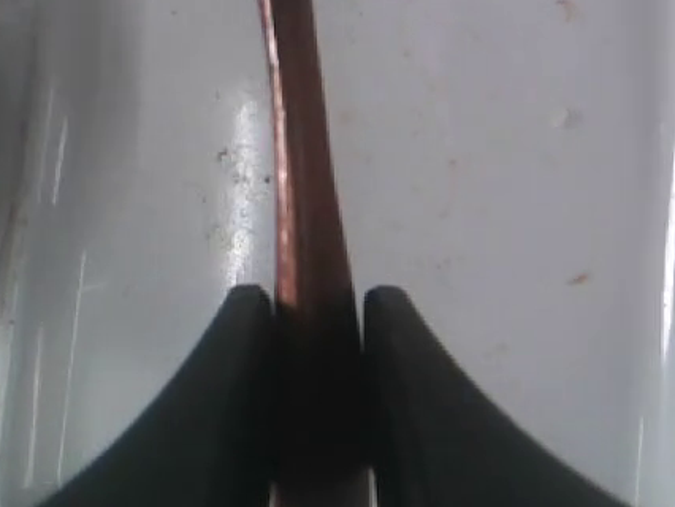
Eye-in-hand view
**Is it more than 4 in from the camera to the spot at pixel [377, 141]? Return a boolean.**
True

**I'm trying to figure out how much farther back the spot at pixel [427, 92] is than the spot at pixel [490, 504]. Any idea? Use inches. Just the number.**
5.5

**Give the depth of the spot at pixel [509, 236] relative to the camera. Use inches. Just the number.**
7.9

